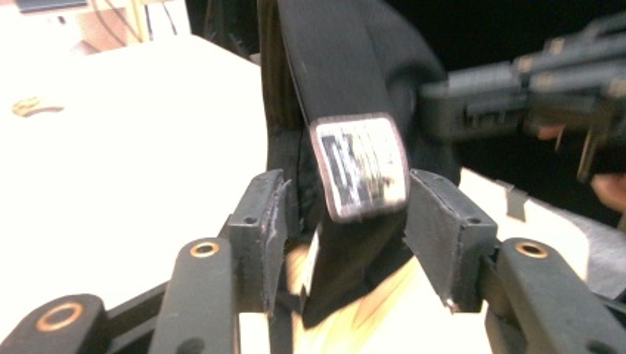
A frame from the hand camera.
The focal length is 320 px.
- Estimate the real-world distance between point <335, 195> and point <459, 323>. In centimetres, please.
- 17.9 cm.
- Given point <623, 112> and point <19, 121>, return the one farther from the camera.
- Point <19, 121>.
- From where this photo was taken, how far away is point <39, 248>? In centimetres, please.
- 21.9 cm.
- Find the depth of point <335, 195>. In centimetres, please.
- 10.9 cm.
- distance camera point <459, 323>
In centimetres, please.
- 22.3 cm.
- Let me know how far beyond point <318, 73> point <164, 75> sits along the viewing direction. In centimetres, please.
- 29.2 cm.
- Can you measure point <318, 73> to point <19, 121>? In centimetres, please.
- 34.3 cm.
